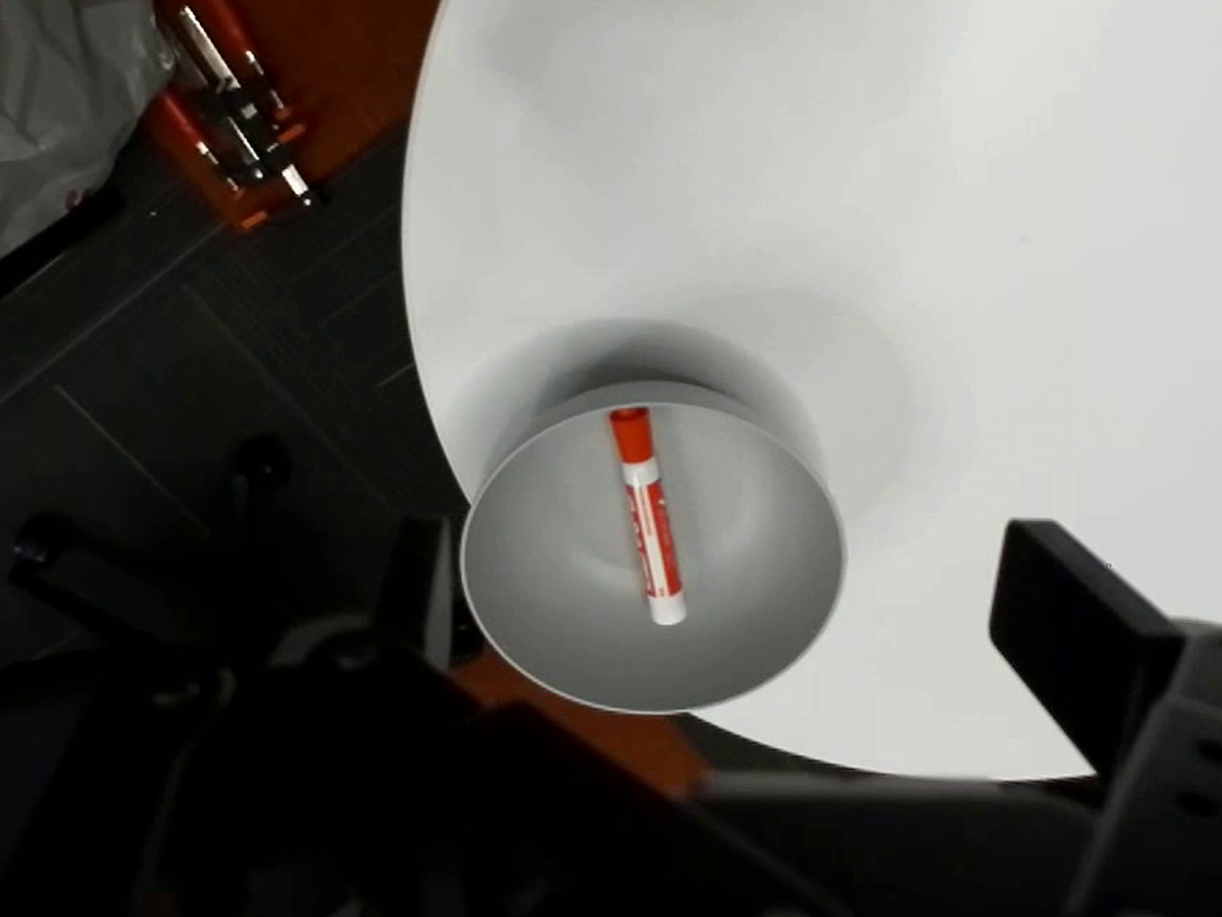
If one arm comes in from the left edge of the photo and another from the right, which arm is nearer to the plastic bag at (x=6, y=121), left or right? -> left
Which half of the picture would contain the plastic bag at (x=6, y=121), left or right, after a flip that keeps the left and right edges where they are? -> left
